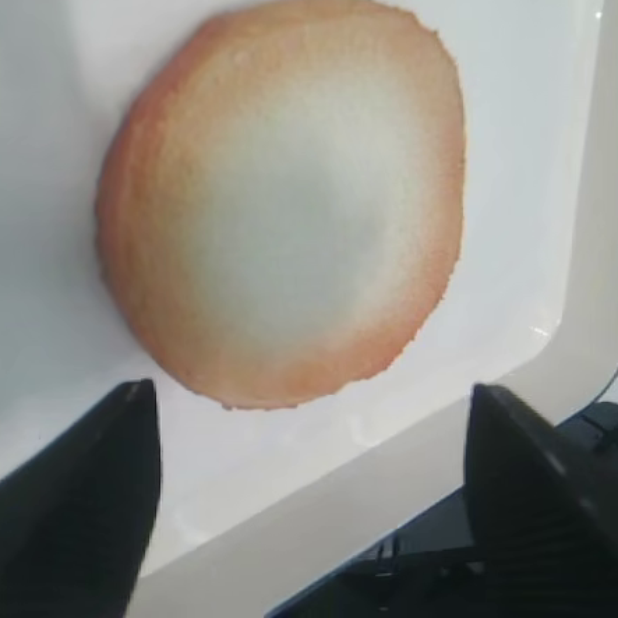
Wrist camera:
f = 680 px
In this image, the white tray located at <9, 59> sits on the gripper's left.
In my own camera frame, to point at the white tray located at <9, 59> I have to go up.
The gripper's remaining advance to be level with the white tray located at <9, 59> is 23 mm.
